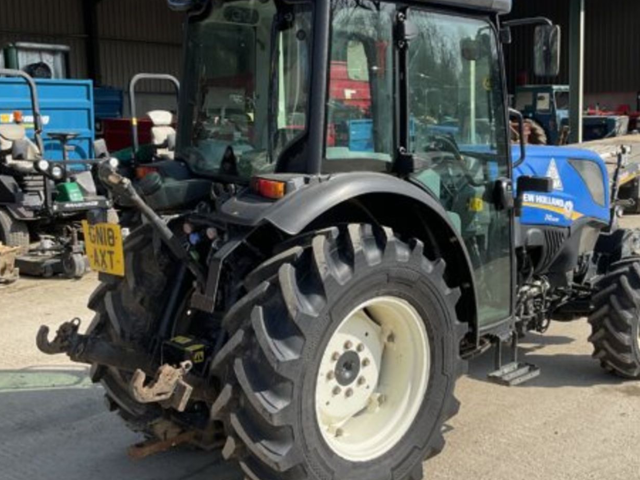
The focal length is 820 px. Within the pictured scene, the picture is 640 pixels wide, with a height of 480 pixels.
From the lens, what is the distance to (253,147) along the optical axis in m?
3.50

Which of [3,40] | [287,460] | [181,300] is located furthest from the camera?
[3,40]

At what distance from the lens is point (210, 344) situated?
11.4ft

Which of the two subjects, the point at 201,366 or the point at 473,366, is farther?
the point at 473,366

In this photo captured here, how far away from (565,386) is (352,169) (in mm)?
2221

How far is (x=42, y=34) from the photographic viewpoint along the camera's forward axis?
1976cm

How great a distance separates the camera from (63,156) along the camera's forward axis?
9482mm

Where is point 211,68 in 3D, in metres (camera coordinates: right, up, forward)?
(-0.49, 0.78, 3.75)

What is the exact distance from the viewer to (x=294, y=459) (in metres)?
2.97

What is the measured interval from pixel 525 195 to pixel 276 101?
1.81 m

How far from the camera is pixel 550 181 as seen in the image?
4.30 metres

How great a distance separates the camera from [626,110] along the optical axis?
869 inches

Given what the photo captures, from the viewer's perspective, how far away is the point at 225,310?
3.39 m

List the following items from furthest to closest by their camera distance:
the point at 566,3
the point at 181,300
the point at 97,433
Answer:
1. the point at 566,3
2. the point at 97,433
3. the point at 181,300

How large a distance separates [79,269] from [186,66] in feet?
15.4

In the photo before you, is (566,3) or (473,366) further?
(566,3)

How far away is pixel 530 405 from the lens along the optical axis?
14.8 feet

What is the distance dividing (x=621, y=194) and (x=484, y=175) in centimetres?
862

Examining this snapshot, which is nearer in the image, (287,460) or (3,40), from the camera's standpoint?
(287,460)

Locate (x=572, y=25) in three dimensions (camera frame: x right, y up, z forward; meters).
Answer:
(5.96, 5.06, 18.96)

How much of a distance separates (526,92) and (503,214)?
15.3m

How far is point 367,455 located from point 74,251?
5.60 m

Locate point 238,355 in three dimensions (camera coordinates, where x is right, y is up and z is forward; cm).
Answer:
(-29, -41, 298)
